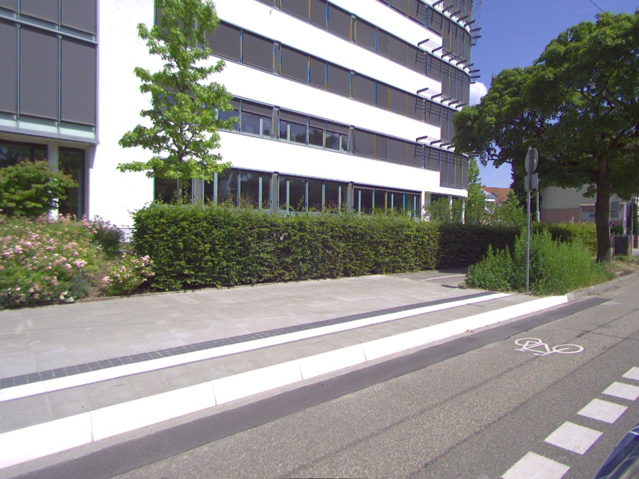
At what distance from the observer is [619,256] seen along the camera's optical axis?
19.7m

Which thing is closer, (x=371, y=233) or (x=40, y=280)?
(x=40, y=280)

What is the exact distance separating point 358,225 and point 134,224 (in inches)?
241

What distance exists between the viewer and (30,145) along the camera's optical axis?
13993 mm

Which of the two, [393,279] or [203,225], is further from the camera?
[393,279]

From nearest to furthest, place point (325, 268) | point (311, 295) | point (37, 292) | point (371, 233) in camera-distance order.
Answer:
point (37, 292) < point (311, 295) < point (325, 268) < point (371, 233)

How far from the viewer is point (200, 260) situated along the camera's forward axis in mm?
8786

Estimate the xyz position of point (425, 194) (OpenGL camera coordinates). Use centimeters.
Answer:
(765, 314, -2838)

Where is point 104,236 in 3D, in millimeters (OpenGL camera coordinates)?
(-5691, 70, -10577)

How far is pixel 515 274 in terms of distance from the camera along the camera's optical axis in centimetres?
989

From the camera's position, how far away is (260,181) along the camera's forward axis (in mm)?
22922

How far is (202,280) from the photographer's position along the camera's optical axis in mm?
8861

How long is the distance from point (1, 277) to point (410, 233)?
10.8 meters

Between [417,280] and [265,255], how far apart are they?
435cm

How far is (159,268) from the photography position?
27.2 feet

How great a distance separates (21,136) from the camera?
13.1 meters

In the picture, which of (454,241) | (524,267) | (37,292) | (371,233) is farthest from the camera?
(454,241)

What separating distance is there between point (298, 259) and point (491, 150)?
12426 millimetres

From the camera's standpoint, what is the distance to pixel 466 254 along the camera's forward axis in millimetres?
15882

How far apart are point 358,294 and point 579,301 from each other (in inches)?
202

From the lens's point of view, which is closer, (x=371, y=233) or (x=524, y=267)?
(x=524, y=267)

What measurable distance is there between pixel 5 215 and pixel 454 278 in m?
12.8

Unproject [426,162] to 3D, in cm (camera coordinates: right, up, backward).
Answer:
(739, 510, -2711)
